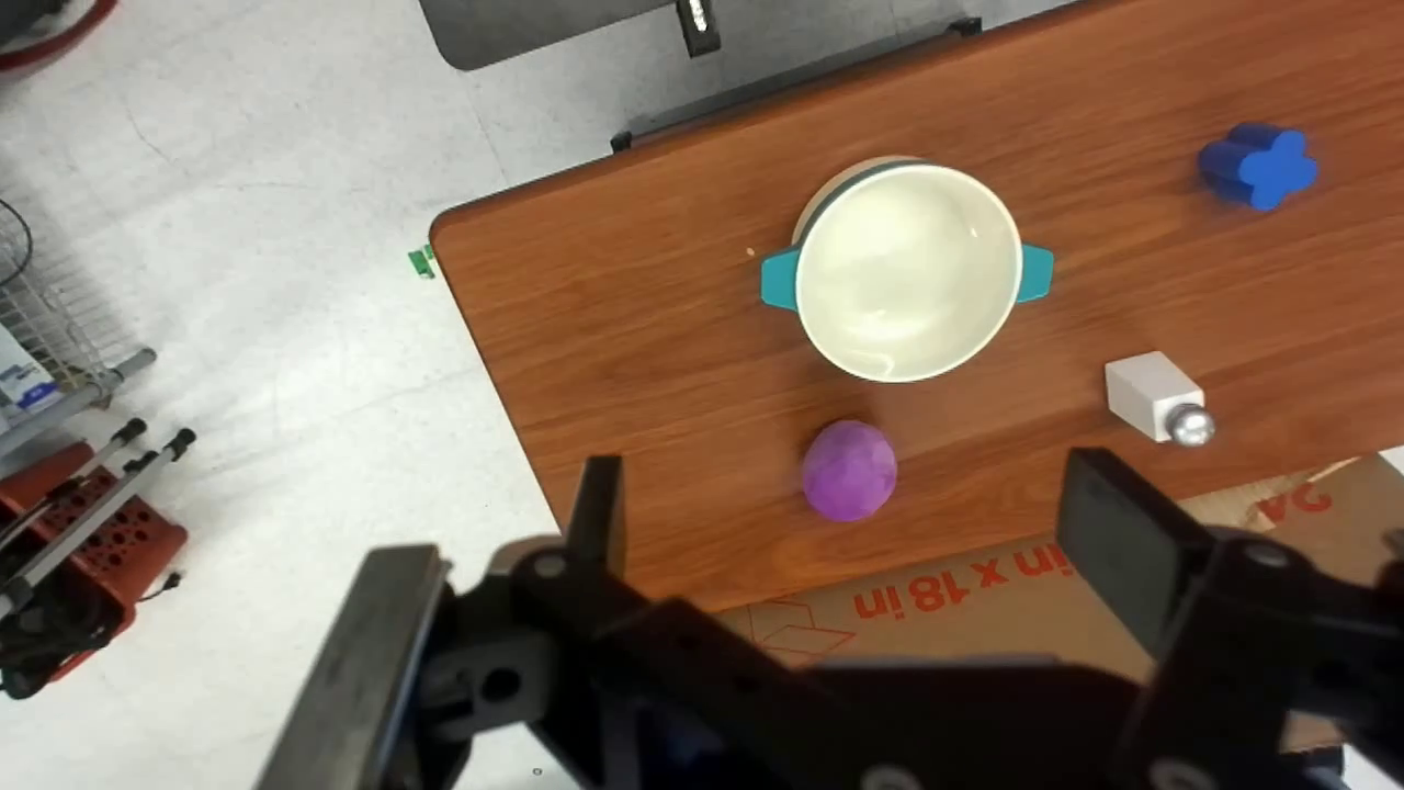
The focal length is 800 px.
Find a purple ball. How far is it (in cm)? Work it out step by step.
Pixel: (851, 471)
Edge pixels: (848, 420), (848, 521)
Apparent size = 521 - 420 = 101 px
Physical size ≈ 6.8 cm
Depth = focal length × physical size / apparent size = 800 × 6.8 / 101 = 53.9 cm
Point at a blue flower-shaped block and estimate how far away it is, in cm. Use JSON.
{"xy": [1261, 167], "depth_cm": 44.2}
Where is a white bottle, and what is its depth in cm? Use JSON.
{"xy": [1153, 398], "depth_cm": 47.1}
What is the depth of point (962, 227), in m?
0.480
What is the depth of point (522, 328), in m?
0.533
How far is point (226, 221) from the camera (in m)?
1.203
